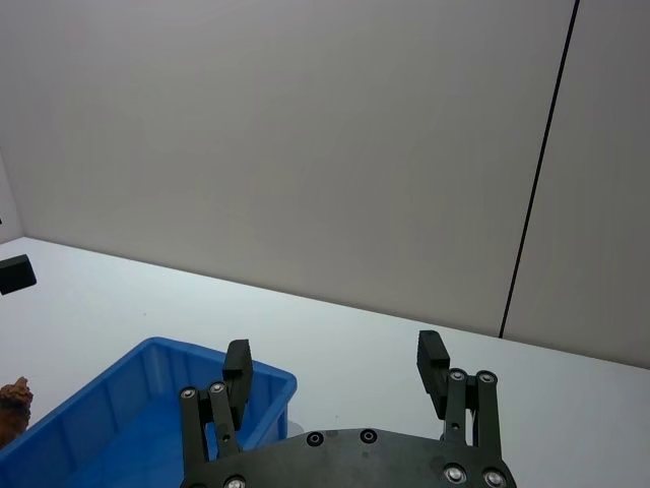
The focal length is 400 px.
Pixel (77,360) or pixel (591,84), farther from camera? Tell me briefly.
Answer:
Looks like pixel (77,360).
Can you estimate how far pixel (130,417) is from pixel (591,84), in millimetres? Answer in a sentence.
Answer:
It's about 598 mm.
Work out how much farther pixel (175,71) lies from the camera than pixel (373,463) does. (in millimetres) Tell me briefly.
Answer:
by 491 mm
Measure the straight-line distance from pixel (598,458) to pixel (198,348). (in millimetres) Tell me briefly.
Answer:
Approximately 413 mm.
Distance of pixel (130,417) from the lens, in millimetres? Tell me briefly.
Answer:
Close to 408 mm.
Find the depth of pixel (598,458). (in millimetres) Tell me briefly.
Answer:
Maybe 389 mm.
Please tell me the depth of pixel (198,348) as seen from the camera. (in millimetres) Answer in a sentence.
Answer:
I'd say 413 mm.
